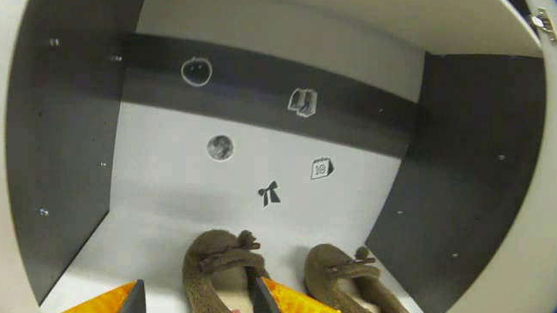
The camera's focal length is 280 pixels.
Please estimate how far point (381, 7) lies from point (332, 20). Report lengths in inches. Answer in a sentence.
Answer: Point (381, 7) and point (332, 20) sit about 3.3 inches from each other.
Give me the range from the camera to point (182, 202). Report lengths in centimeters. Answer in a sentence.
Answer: From the viewpoint of this photo, point (182, 202) is 41.5 centimeters away.
